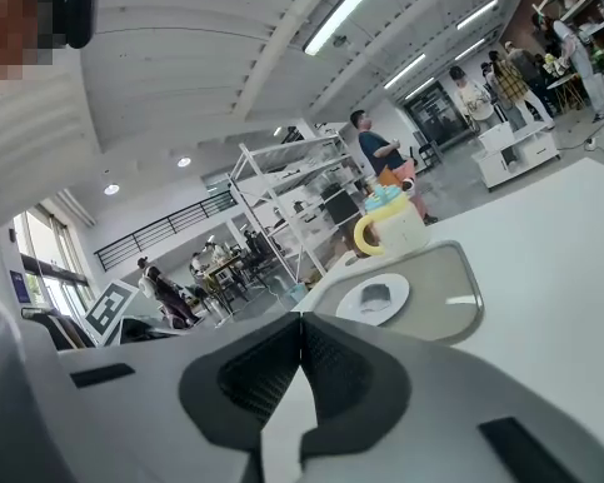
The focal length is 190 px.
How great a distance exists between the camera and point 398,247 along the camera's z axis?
1.429 ft

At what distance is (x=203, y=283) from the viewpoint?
297.5 centimetres

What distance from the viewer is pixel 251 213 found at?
2.400 meters

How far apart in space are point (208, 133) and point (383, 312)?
118.27 inches

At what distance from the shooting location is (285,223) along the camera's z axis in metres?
2.124

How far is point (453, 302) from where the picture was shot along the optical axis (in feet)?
0.757

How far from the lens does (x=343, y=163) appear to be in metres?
2.842

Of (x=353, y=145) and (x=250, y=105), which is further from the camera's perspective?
(x=353, y=145)

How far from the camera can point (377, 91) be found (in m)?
3.651

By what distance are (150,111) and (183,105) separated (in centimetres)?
42.4

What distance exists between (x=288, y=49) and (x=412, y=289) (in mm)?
3027

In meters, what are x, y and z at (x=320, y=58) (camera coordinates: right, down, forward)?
(0.295, -2.889, 2.199)

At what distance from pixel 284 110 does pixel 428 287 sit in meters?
3.895

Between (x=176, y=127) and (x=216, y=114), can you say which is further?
(x=216, y=114)

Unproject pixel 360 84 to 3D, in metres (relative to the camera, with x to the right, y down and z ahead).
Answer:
(1.323, -3.471, 3.284)

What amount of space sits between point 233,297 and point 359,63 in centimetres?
503.5

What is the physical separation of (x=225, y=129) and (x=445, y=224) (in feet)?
9.982

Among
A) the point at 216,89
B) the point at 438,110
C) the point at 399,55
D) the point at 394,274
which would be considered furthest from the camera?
the point at 438,110

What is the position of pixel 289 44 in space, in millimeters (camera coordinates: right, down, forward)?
(-174, -2535, 1700)

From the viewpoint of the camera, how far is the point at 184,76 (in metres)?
1.439

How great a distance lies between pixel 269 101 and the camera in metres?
2.725

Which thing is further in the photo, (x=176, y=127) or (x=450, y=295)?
(x=176, y=127)

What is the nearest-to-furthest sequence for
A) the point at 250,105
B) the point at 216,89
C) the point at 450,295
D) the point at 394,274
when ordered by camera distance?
the point at 450,295
the point at 394,274
the point at 216,89
the point at 250,105
